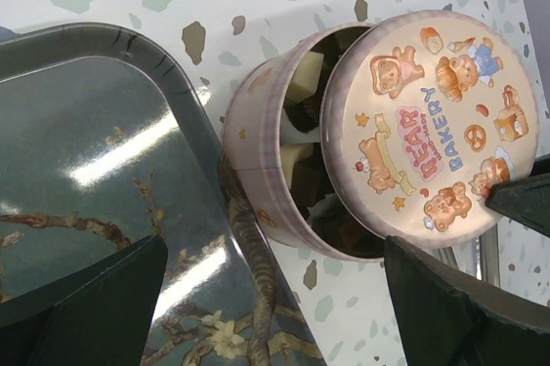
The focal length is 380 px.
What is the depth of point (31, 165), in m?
0.17
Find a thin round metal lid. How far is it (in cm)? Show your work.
Position in the image: (430, 116)
Endpoints: (429, 11), (429, 247)
Size in pixels = 247 − 11 = 236 px
True size ≈ 12.7 cm
Distance from the camera = focal length × true size / size in pixels = 380 × 12.7 / 236 = 20.4 cm
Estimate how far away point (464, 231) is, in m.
0.21
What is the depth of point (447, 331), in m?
0.09
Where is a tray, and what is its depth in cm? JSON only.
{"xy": [98, 148], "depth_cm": 19.0}
